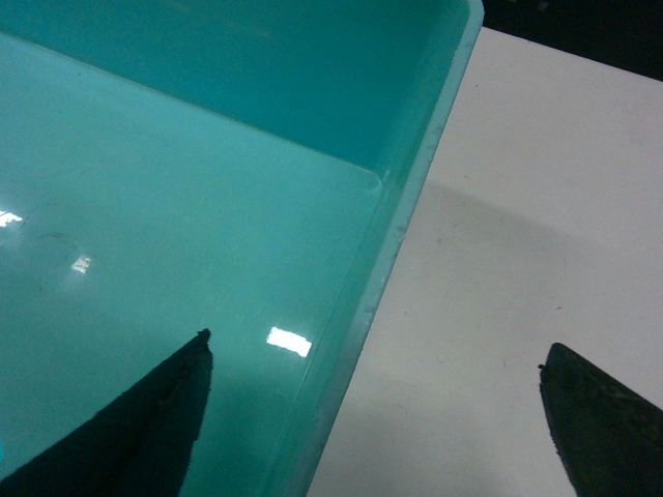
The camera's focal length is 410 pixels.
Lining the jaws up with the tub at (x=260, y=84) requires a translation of 4.7 centimetres left and 4.4 centimetres up.
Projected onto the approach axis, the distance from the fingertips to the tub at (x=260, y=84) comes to 12.7 centimetres.
